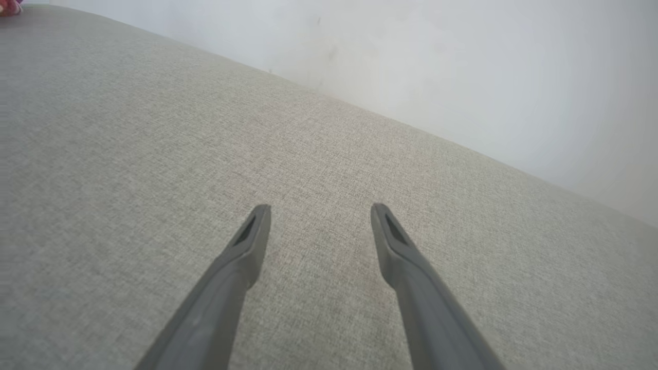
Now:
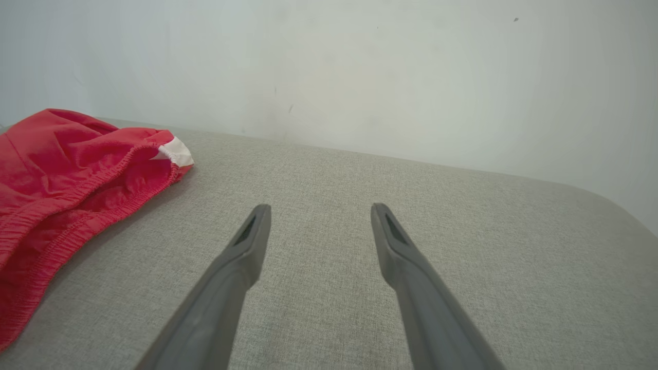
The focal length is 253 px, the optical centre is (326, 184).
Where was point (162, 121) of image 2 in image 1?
[178, 34]
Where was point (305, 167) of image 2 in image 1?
[337, 128]
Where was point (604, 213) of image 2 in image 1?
out of view
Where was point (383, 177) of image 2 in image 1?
[447, 170]
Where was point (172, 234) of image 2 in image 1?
[99, 190]
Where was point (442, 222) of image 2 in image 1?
[538, 270]
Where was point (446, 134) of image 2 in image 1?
[526, 130]
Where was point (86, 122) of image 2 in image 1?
out of view
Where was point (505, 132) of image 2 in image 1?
[605, 146]
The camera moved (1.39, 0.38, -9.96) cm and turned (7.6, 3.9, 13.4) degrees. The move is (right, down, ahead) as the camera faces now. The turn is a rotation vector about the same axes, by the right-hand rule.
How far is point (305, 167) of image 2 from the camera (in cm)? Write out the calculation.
In image 1: (337, 128)
Lens distortion: small
Corrected for the turn = (337, 128) rotated by (-7.6, -3.9, -13.4) degrees = (311, 163)
Shift in x = 311 - 305 = 6 px, too small to triangulate
Estimated depth ≈ 32.4 cm
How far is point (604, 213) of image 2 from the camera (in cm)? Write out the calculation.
In image 1: out of view, so can't triangulate
Estimated depth ≈ 30.8 cm
